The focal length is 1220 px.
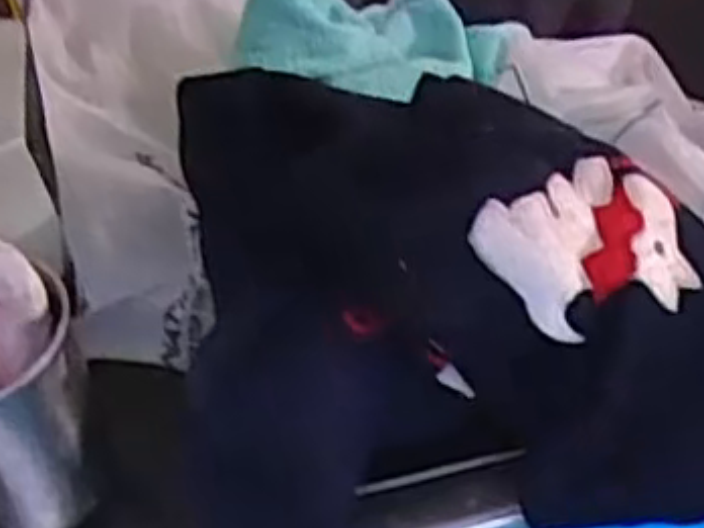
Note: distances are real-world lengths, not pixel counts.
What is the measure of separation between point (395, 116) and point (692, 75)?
0.72 meters

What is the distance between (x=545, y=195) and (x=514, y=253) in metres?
0.03

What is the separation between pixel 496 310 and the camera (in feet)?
1.49

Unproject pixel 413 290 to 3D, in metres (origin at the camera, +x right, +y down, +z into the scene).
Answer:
(0.023, 0.010, 0.460)

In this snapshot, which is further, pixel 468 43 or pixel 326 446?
pixel 468 43

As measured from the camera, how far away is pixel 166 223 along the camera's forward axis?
48.9cm

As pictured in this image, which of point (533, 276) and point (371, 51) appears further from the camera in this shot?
point (371, 51)

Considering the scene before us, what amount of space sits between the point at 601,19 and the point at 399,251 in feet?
2.19

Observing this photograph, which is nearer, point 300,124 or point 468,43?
point 300,124

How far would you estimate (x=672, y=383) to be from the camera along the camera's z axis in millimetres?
469

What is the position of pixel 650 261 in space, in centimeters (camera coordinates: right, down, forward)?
(11.5, -0.1, 46.8)

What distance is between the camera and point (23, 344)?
1.489 ft

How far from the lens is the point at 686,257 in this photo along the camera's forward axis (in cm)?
47.6

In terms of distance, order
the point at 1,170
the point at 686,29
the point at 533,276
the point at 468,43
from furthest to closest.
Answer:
the point at 686,29 > the point at 468,43 > the point at 1,170 > the point at 533,276

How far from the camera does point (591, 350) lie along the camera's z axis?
45.8 centimetres

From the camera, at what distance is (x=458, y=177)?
1.553 ft

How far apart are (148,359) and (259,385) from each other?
0.07 metres

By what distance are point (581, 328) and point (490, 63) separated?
194mm

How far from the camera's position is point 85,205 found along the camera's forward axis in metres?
0.48

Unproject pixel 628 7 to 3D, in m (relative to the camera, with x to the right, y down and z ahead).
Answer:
(0.240, -0.221, 1.076)

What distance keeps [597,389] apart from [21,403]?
8.47 inches

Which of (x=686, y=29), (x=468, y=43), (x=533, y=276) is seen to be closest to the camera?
(x=533, y=276)

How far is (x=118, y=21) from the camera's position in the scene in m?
0.54
